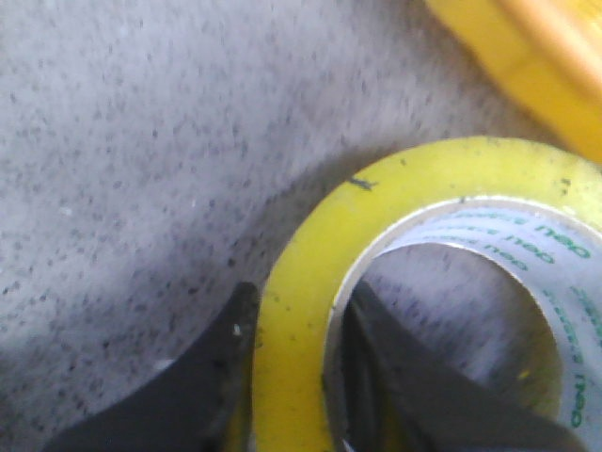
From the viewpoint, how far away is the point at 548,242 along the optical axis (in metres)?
0.113

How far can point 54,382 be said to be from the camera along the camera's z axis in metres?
0.128

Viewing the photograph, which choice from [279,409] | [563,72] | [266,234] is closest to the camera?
[279,409]

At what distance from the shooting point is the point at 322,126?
0.160 metres

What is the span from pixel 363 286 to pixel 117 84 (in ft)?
0.346

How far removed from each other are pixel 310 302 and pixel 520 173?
0.172ft

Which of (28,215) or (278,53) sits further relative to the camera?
(278,53)

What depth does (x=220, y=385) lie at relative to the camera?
6.8cm

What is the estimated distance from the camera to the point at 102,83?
0.152m

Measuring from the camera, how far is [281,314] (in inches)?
3.66

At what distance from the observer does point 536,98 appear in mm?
144

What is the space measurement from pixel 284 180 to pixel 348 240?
0.060 meters

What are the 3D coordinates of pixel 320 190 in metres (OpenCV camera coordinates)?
(0.006, -0.006, 0.153)

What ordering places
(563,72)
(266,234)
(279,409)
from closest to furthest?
1. (279,409)
2. (563,72)
3. (266,234)

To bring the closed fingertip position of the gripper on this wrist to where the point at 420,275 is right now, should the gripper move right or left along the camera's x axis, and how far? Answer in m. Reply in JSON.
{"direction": "right", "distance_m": 0.039}

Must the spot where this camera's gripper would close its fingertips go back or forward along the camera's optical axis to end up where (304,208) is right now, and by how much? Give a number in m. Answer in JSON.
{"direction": "forward", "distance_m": 0.034}

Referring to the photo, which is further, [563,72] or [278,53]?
[278,53]

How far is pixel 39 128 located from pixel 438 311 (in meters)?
0.138

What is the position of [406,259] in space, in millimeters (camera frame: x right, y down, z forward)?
(34, 17, 151)

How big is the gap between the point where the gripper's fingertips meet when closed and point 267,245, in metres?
0.038

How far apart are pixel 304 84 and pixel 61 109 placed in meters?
0.079

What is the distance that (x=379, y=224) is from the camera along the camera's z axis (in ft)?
0.318

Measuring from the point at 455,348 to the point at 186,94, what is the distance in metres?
0.120

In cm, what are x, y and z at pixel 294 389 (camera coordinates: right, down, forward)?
(-0.1, 3.5, 8.9)

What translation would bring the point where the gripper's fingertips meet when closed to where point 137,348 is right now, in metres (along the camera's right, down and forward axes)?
(-0.046, 0.007, 0.017)

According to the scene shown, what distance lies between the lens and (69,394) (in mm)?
128
